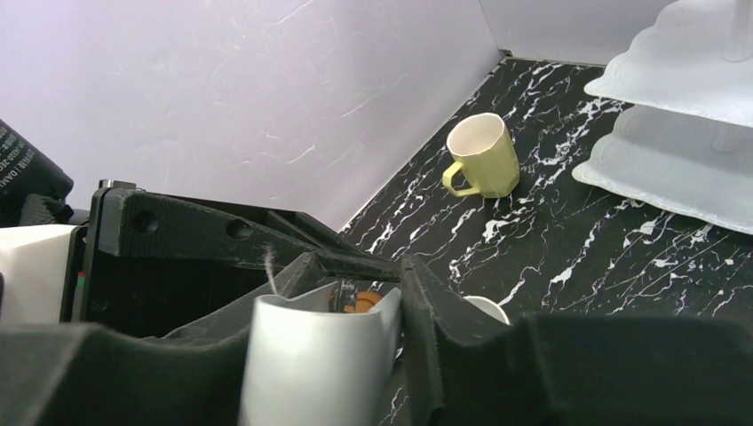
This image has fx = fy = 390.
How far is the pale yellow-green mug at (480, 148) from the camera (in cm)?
57.0
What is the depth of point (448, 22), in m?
0.757
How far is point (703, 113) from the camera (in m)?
0.344
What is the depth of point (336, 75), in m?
0.679
